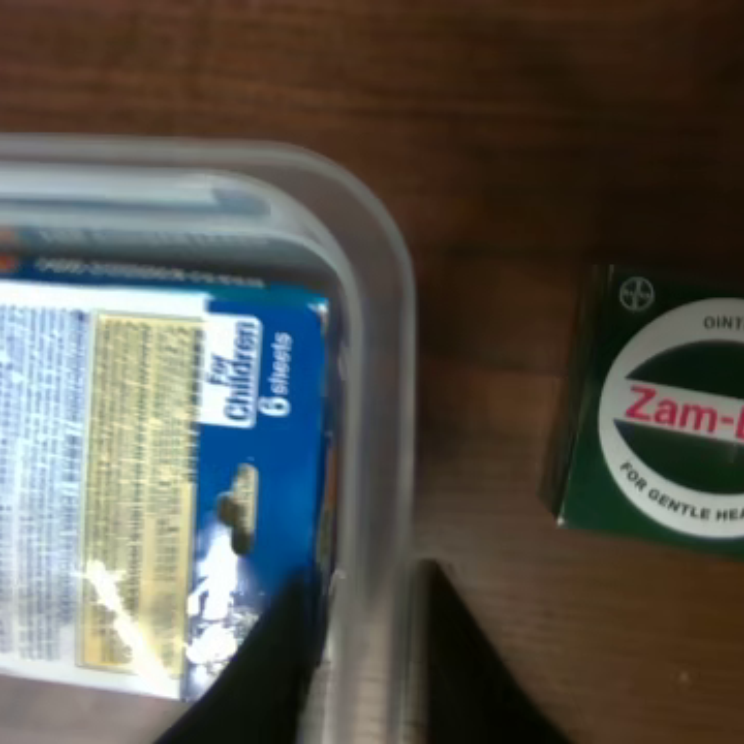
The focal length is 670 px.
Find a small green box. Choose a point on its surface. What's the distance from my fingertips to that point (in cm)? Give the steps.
Where the fingertips would meet: pixel (362, 615), depth ~ 9.5 cm
Small green box: pixel (722, 375), depth ~ 15.3 cm
Forward = object depth - fingertip depth = 15.3 - 9.5 = 5.8 cm
Right of the fingertips ~ 8.2 cm
Down from the fingertips ~ -3.3 cm
Straight-line distance = sqrt(forward**2 + right**2 + down**2) = sqrt(5.8**2 + 8.2**2 + (-3.3)**2) = 10.6 cm
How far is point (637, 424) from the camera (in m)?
0.156
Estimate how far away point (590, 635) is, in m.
0.186
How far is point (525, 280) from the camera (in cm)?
18.1
